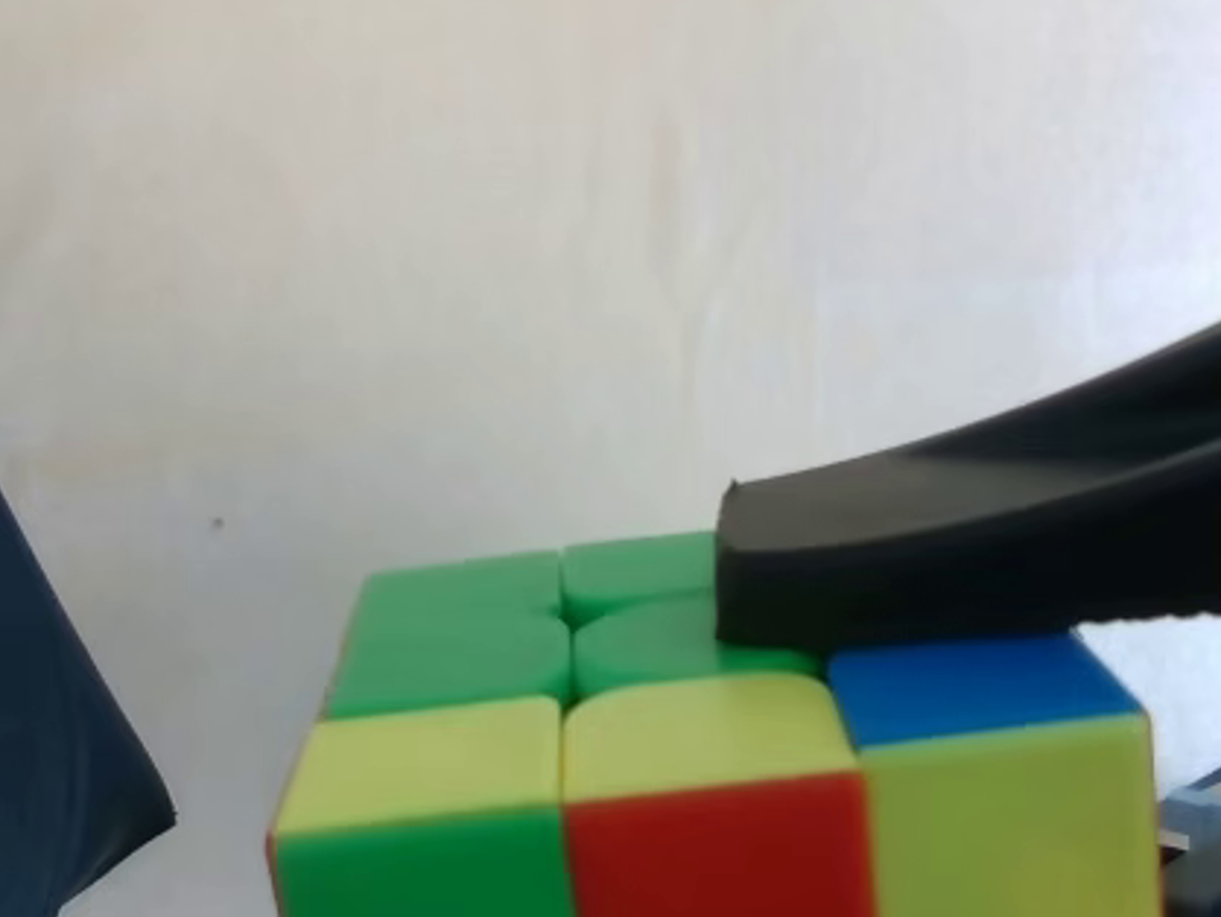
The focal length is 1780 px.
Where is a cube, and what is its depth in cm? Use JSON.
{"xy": [1006, 754], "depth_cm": 11.3}
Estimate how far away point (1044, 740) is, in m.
0.113
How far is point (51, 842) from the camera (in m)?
0.330
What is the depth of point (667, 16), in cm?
42.8
